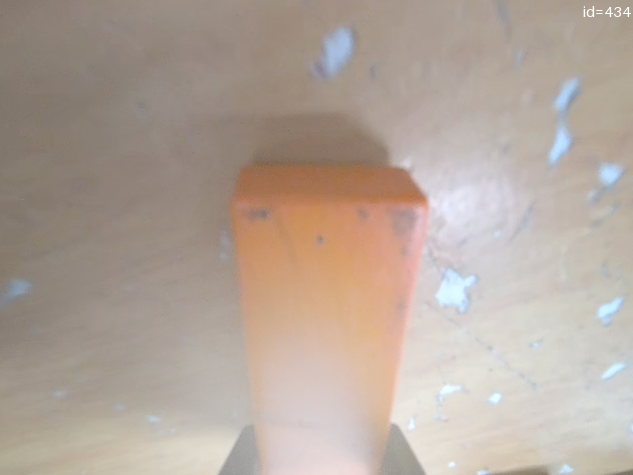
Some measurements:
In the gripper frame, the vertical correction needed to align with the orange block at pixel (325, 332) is 0.046 m up.
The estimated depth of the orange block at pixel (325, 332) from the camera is 0.063 m.
